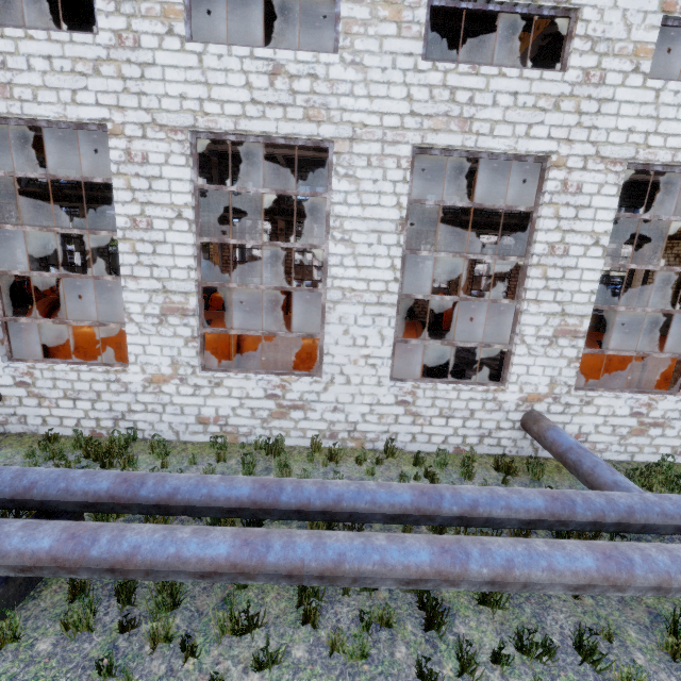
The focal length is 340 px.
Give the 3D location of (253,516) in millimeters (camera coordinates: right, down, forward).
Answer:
(-1267, 2574, 4977)

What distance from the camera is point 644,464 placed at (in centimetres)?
865

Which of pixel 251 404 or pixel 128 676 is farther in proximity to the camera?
pixel 251 404

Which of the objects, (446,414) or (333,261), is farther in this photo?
(446,414)

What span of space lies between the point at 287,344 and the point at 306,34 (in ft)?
31.2

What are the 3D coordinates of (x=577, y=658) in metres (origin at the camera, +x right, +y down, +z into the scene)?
(2.94, 3.94, 4.22)

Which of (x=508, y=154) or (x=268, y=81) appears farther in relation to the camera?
(x=508, y=154)

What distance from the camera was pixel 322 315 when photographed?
7.88 m

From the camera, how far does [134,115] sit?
6.72 meters

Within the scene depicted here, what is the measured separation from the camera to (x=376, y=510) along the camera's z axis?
4.98 meters

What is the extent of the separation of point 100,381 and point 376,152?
8.05 meters

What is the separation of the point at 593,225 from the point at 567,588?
6.95m

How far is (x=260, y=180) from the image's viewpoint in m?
23.9

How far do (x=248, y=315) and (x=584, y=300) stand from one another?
368 inches

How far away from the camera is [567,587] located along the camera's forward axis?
4055 millimetres

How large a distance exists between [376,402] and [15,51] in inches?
396

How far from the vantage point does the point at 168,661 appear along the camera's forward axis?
393 cm

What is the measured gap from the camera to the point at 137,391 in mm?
8094

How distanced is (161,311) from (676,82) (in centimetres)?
1159

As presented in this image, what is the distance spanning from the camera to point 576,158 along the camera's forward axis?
7.04 m

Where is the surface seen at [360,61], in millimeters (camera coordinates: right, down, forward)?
(379, -5383, 6562)
